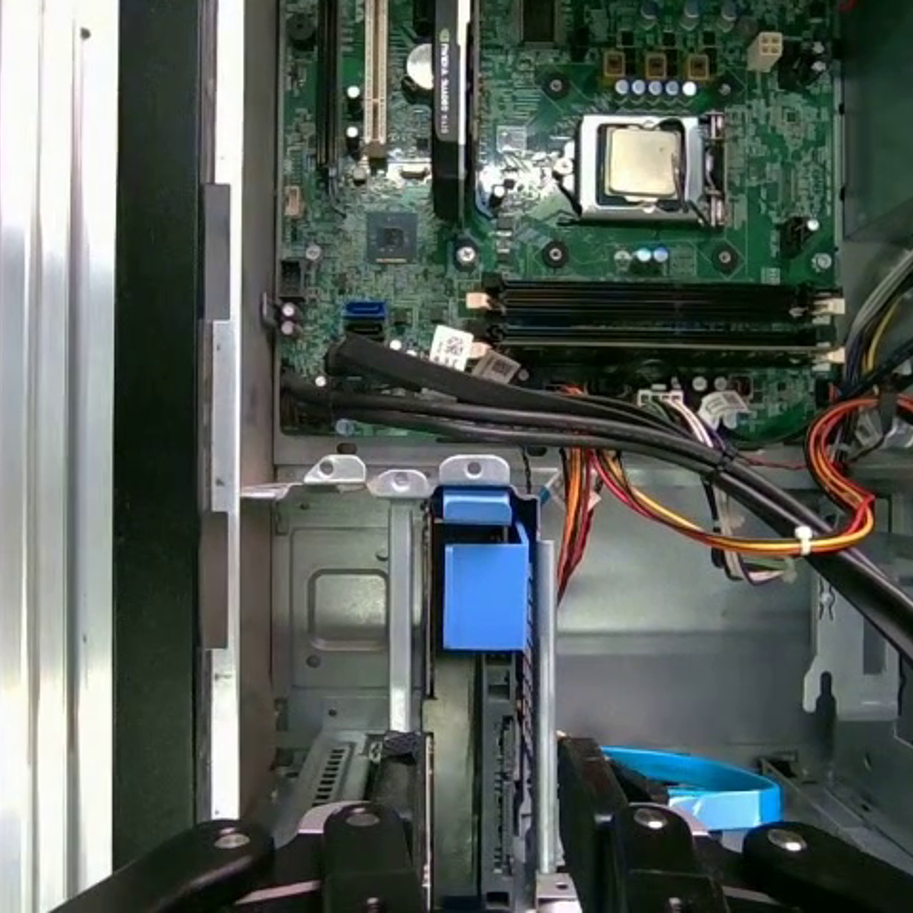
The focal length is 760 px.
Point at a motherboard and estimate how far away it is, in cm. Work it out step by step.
Pixel: (539, 191)
Opposite edges: (280, 218), (834, 218)
Apparent size = 834 − 280 = 554 px
Physical size ≈ 24.4 cm
Depth = focal length × physical size / apparent size = 760 × 24.4 / 554 = 33.5 cm
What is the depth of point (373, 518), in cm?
33.8
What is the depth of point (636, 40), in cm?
33.0
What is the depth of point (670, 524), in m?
0.26
